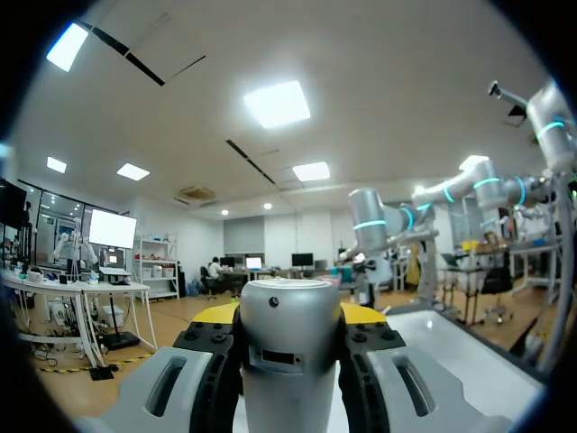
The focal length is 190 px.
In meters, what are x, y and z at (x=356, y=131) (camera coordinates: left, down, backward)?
(-0.881, -1.275, -2.333)

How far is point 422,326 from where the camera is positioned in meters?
0.462

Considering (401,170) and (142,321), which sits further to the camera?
(401,170)

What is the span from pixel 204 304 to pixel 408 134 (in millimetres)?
5120

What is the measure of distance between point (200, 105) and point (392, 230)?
220.1 centimetres

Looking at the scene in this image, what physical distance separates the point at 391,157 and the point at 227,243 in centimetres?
497.0

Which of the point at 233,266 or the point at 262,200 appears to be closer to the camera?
the point at 262,200

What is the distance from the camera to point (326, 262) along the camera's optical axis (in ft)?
16.086

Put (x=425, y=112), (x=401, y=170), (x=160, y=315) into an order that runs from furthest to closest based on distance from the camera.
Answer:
(x=401, y=170) > (x=160, y=315) > (x=425, y=112)

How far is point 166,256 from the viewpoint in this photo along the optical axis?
13.989 feet

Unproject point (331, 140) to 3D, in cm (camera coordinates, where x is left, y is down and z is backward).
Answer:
(-55.8, -120.9, -256.8)

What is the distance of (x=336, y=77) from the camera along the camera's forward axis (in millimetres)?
1452

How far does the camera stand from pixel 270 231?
5414 mm

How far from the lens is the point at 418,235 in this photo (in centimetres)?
178.4

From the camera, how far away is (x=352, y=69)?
133.6cm

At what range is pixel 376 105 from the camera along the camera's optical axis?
180.7cm

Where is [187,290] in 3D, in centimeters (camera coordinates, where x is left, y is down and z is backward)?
(297.4, 190.4, -454.2)

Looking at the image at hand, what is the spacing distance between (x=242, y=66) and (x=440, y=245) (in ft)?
18.739

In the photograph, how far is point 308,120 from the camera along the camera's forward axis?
7.038ft

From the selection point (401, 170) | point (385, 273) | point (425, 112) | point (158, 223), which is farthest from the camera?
point (158, 223)

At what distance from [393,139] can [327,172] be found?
144.6cm

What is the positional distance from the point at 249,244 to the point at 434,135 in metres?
5.202
